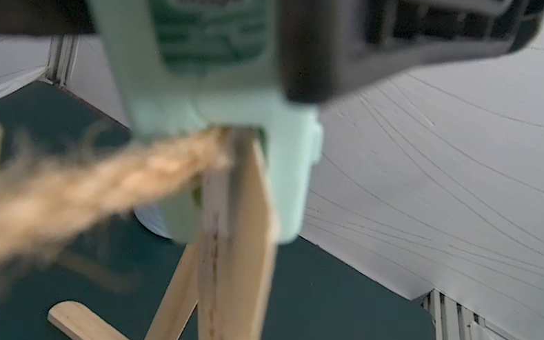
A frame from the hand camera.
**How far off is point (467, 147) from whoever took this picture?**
67.7 centimetres.

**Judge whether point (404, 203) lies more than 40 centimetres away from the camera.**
Yes.

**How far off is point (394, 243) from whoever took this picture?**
77.5 centimetres.

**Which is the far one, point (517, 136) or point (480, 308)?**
Point (480, 308).

